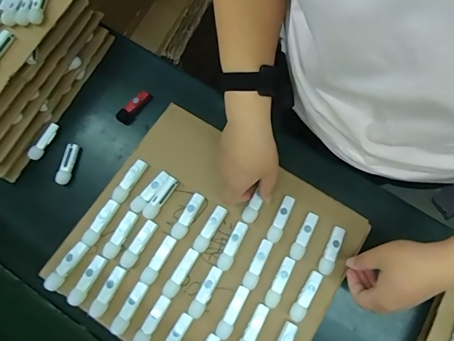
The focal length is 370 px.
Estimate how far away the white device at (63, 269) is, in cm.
49.7
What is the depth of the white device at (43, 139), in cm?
61.6
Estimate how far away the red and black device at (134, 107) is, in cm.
64.2
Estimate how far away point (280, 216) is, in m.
0.51
